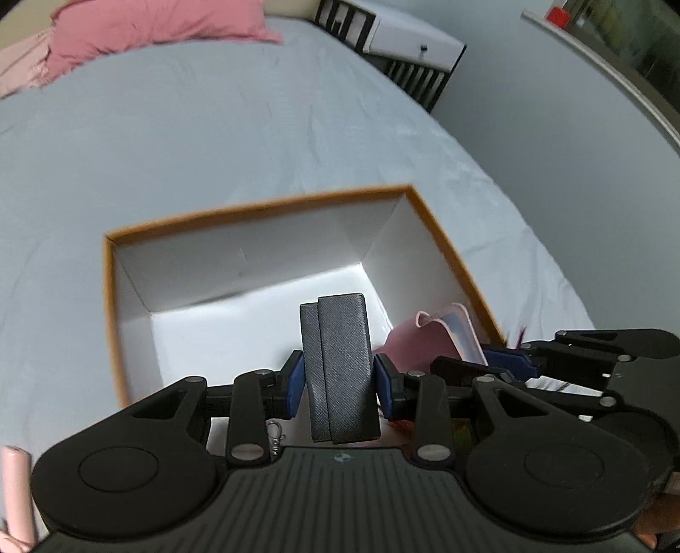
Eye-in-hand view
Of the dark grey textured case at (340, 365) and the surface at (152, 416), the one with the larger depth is the dark grey textured case at (340, 365).
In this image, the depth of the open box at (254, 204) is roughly 6.9 inches.
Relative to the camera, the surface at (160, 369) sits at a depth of 8.6 inches.
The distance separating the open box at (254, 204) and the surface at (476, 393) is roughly 6.0 inches.
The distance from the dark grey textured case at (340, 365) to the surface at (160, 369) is 6.6 inches.
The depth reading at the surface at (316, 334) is 5.8 inches.
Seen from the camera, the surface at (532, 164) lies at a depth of 39.8 inches.
